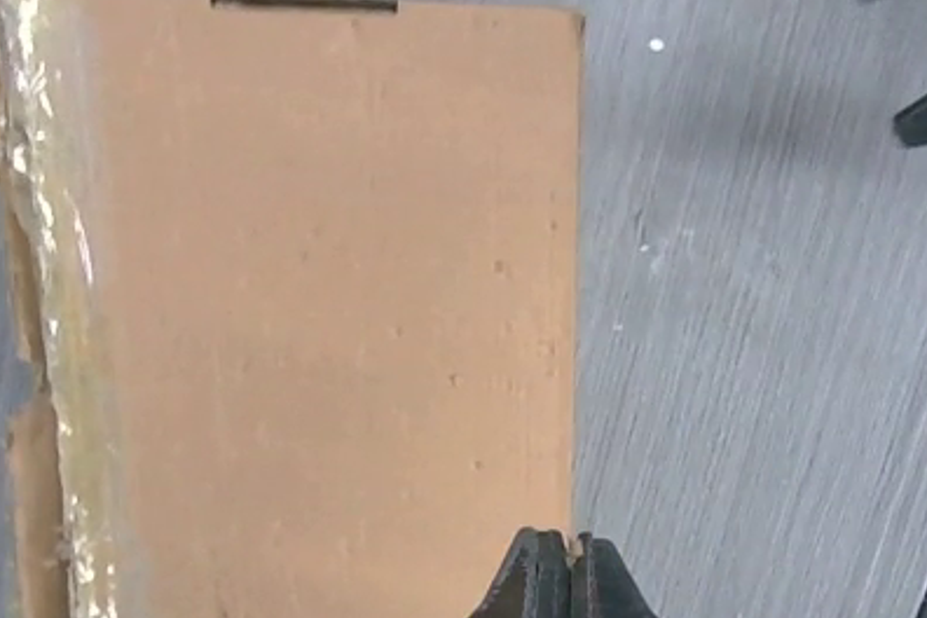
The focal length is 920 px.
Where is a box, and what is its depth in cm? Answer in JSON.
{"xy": [291, 209], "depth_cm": 31.1}
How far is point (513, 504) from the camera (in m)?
0.339
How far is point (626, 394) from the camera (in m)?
0.397
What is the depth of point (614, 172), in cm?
37.7
